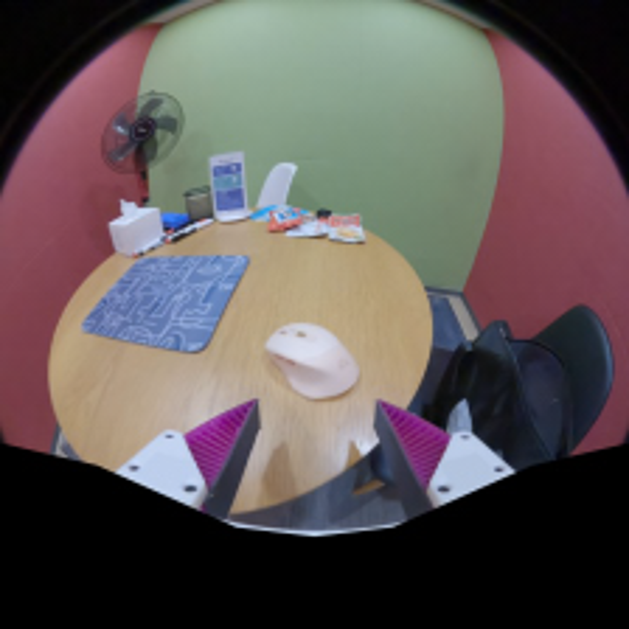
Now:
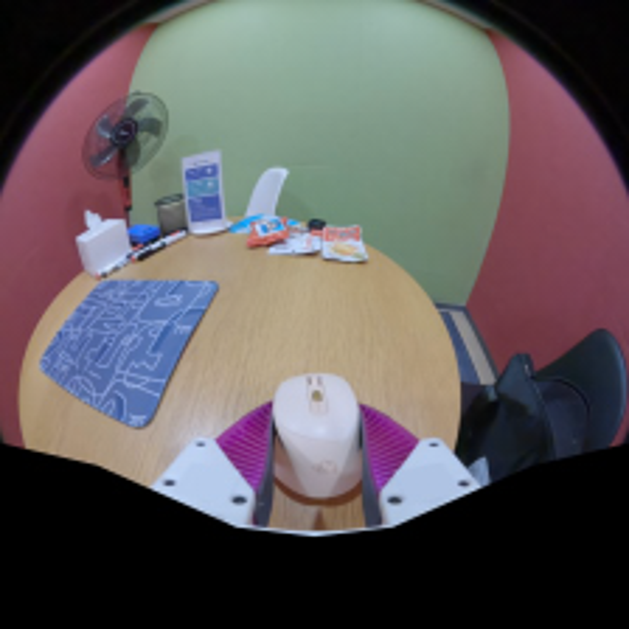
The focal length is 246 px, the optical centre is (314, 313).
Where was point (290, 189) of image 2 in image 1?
[298, 182]
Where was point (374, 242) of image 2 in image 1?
[374, 229]
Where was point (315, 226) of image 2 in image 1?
[323, 214]
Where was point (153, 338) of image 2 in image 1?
[201, 294]
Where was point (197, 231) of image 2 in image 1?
[223, 218]
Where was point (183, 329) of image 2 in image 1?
[227, 287]
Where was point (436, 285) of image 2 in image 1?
[434, 270]
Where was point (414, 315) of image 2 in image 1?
[399, 280]
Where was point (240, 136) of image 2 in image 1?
[250, 133]
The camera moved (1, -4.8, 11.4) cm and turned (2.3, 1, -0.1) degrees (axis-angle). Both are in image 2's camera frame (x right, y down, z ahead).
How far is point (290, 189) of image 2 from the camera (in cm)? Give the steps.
In image 1: (298, 182)
Lens distortion: too large to triangulate
Estimated depth ≈ 117.3 cm
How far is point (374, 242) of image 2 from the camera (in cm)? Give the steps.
In image 1: (374, 229)
Lens distortion: small
Corrected for the turn = (374, 229) rotated by (-2.3, -1, 0.1) degrees = (369, 240)
Disparity in x = 369 - 374 = -5 px, too small to triangulate
Estimated depth ≈ 132.9 cm
